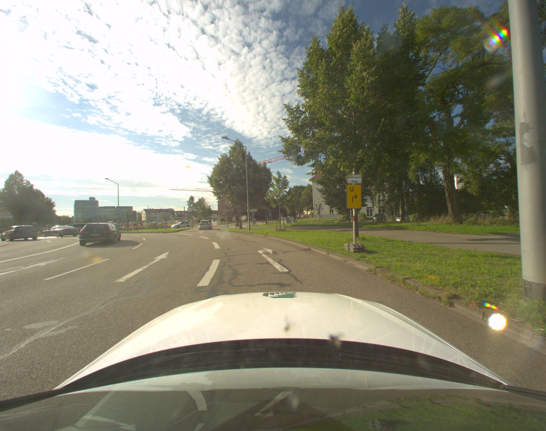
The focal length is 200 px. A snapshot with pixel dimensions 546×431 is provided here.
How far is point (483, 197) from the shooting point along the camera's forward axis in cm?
2174

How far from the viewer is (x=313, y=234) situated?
14725 millimetres

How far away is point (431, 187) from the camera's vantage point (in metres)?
23.1

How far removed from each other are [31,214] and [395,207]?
7462 cm

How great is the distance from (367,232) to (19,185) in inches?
2955

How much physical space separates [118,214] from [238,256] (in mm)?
44739

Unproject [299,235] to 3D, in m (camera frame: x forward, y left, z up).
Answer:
(14.96, -1.68, -1.53)

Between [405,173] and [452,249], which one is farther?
[405,173]

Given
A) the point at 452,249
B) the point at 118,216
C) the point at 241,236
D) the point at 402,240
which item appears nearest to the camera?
the point at 452,249

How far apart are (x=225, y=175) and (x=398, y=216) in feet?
72.2

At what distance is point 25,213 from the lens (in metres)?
47.7

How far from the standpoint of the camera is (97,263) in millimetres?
7379

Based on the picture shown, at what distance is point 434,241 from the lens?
9521 mm

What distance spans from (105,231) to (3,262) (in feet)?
16.7

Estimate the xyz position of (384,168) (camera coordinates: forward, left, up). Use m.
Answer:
(9.00, -4.74, 1.98)

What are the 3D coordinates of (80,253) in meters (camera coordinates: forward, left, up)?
(10.11, 9.73, -1.90)

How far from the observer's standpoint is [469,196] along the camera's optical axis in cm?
2009

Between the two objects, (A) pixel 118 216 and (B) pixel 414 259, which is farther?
(A) pixel 118 216

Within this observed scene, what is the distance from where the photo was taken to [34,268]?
695cm

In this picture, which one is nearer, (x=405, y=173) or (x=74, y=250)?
(x=74, y=250)

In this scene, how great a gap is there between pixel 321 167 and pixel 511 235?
976 cm

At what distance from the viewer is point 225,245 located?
1127 cm

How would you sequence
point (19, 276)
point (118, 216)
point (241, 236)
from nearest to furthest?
point (19, 276) → point (241, 236) → point (118, 216)
